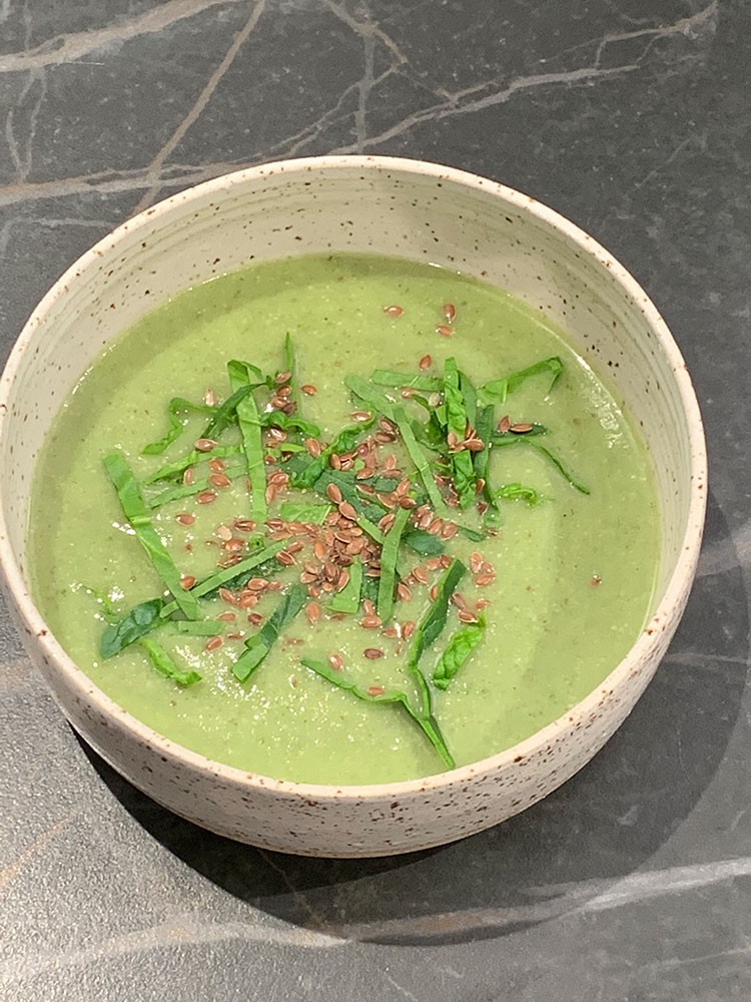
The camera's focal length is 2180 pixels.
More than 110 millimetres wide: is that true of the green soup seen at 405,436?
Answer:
Yep
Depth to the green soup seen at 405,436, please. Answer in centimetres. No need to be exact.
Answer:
Estimated at 49 centimetres.
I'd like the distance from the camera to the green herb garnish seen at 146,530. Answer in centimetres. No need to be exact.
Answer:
That's 48 centimetres.
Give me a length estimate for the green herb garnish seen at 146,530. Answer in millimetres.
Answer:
41 millimetres, roughly.
